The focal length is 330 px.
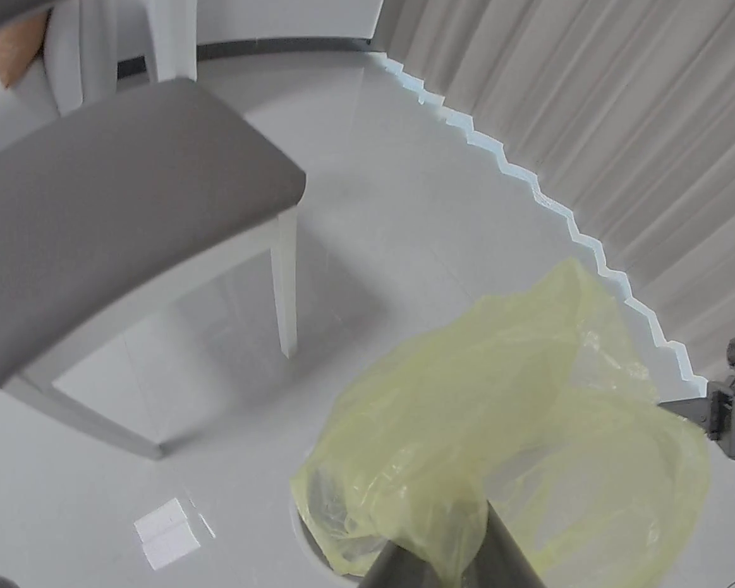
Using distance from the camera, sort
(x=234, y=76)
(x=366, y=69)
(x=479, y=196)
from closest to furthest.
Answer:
1. (x=479, y=196)
2. (x=234, y=76)
3. (x=366, y=69)

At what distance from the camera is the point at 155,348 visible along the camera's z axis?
0.646 m

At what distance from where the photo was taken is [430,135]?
1350mm

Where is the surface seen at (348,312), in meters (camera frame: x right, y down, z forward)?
(-0.045, 0.043, 0.775)

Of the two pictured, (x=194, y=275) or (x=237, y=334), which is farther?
(x=237, y=334)

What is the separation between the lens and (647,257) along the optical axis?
0.959 metres

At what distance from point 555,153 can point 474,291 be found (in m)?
0.797

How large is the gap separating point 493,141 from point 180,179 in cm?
145.5

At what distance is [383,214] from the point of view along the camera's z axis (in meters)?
0.991

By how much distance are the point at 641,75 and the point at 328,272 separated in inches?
47.32

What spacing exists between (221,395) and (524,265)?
938 millimetres

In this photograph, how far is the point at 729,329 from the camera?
703 mm

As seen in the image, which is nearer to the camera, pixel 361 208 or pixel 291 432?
pixel 291 432

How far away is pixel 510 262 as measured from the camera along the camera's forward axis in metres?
0.989

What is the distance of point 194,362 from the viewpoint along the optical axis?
0.646 meters

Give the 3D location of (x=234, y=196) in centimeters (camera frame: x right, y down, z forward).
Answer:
(-13.0, -9.3, 31.0)

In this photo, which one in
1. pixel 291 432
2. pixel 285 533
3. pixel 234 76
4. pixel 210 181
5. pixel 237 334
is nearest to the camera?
pixel 210 181

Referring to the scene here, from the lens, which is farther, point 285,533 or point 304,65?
point 304,65

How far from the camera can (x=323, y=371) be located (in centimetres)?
68.7

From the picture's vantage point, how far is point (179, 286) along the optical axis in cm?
32.9

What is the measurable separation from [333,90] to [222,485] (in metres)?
1.558

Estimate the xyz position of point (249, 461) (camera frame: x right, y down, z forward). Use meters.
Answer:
(-0.230, 0.302, 0.560)

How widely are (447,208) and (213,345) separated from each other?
2.678 ft
